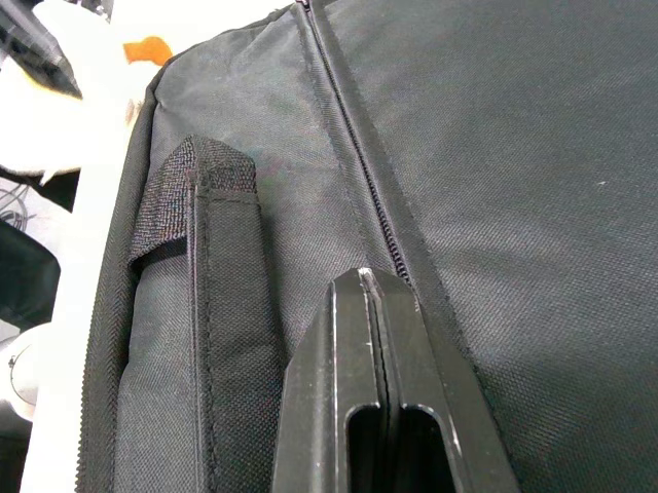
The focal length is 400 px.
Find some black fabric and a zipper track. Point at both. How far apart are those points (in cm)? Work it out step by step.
Black fabric: at (239, 344), depth ≈ 9.7 cm
Zipper track: at (389, 238), depth ≈ 11.2 cm
Gap in the image plane ≈ 4.6 cm
Depth gap = 11.2 - 9.7 = 1.5 cm
Distance = sqrt(gap in the image plane^2 + depth gap^2) = sqrt(4.6^2 + 1.5^2) = 4.8 cm
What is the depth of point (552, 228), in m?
0.100
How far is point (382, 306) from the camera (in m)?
0.072
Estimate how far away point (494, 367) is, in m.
0.084
